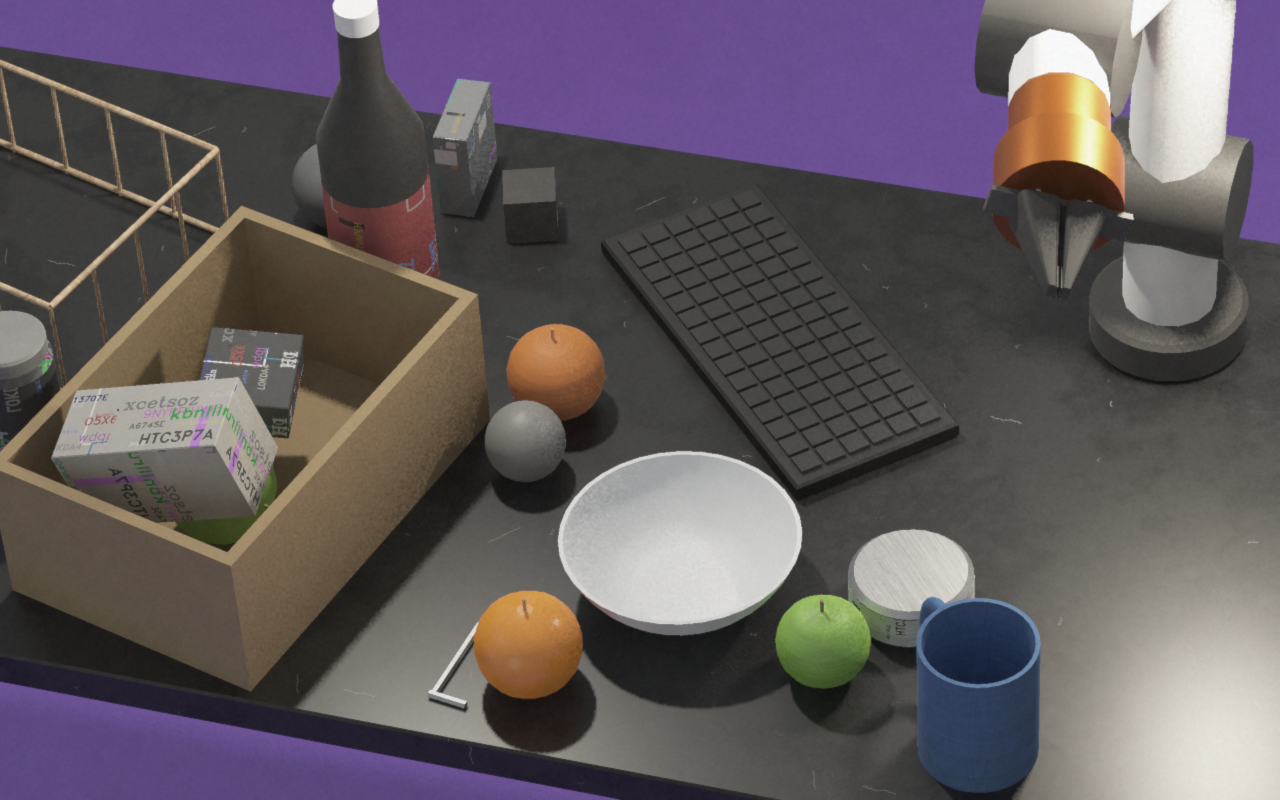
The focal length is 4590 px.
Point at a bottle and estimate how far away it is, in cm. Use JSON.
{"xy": [374, 153], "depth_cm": 317.9}
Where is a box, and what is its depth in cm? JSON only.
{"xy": [259, 370], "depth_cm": 316.5}
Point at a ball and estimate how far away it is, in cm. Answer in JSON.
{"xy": [525, 441], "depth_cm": 317.6}
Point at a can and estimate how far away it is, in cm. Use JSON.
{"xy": [906, 581], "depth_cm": 307.8}
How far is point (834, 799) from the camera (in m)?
2.986
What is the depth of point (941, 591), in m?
3.069
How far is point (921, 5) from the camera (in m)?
4.995
